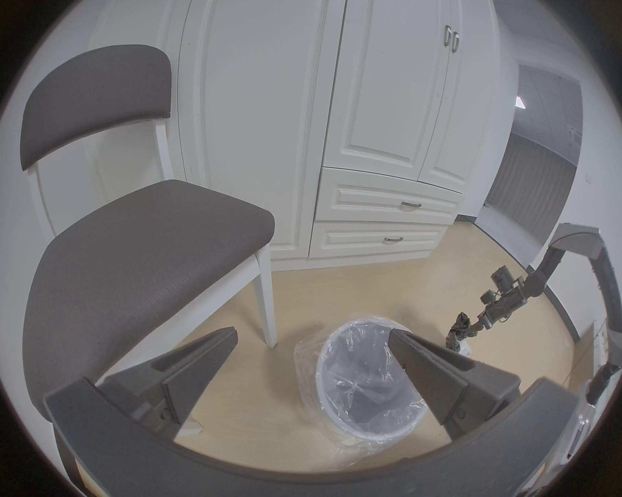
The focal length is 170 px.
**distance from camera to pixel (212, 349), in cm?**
6.6

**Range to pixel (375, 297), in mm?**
671

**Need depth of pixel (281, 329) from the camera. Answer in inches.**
20.6

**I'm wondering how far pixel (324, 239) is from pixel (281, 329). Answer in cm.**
36.5

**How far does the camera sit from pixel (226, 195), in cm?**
25.5

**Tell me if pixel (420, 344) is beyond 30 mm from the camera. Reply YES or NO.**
YES.

